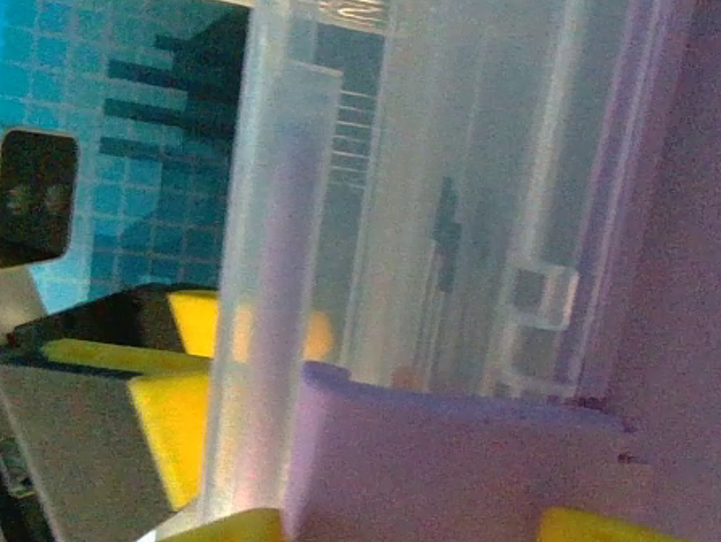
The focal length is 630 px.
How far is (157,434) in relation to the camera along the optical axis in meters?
0.149

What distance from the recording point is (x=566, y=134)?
8.9cm

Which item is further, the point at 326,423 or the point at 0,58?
the point at 0,58

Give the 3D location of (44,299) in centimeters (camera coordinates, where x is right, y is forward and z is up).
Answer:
(-34.6, 71.4, -3.2)

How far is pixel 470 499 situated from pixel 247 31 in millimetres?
756

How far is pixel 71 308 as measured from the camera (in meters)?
0.216

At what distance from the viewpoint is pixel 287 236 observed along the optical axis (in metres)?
0.103

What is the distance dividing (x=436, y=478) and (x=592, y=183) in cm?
4.7

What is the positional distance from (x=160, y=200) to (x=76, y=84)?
0.151 metres

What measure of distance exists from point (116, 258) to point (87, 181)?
0.295ft

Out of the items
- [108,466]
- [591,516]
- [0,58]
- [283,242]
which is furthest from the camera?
[0,58]

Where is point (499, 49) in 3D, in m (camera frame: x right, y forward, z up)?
(0.020, 0.092, 0.032)

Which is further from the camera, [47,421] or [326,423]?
[47,421]

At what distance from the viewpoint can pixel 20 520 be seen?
165 millimetres

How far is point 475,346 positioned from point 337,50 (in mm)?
49

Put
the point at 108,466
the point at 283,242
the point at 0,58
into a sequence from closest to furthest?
the point at 283,242, the point at 108,466, the point at 0,58

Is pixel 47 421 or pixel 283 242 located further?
pixel 47 421

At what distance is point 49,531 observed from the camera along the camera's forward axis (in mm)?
165

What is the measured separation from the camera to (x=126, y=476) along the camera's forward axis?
0.151 metres

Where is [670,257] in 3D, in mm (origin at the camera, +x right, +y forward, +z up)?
(49, 96, 2)

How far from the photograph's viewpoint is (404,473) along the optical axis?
84 mm

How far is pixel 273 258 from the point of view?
0.104 m

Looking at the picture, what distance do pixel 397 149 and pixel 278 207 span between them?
0.021 m
